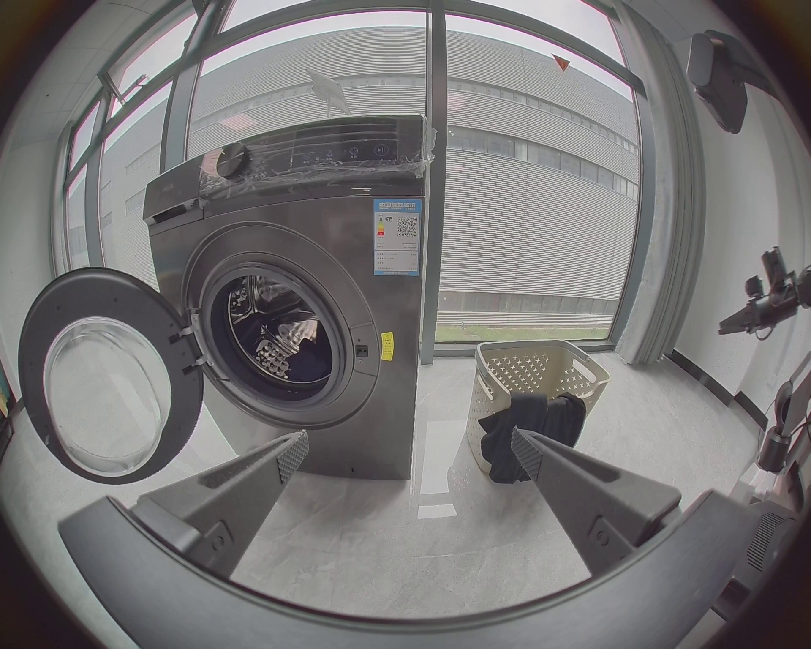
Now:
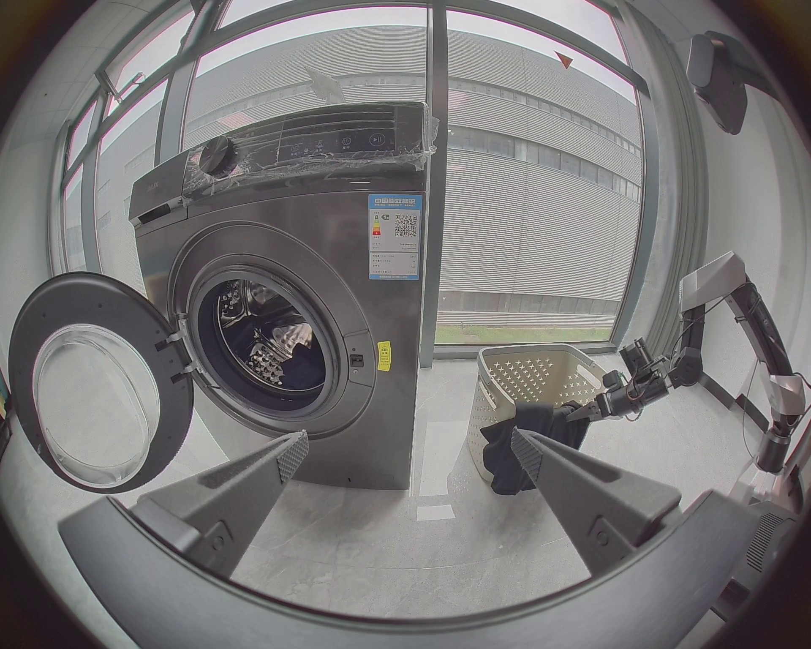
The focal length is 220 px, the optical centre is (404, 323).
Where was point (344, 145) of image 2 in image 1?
[352, 154]
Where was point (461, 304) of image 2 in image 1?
[461, 305]
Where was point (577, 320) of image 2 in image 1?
[575, 318]
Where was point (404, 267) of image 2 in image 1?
[405, 264]
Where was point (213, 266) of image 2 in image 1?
[228, 263]
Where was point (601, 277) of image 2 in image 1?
[602, 277]
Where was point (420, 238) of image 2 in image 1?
[420, 239]
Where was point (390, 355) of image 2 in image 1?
[392, 346]
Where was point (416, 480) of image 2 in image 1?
[417, 471]
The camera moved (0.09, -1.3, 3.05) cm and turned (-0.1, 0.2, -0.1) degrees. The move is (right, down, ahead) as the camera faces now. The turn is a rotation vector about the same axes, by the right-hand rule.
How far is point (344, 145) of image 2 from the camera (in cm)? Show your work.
In image 1: (352, 154)
Lens distortion: too large to triangulate
Depth ≈ 21.5 cm
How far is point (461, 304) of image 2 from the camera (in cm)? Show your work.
In image 1: (461, 305)
Lens distortion: small
Without the rotation = (461, 305) rotated by (0.1, -0.2, 0.1) degrees = (460, 305)
Shift in x = 460 − 461 = -1 px, too small to triangulate
Depth ≈ 115.6 cm
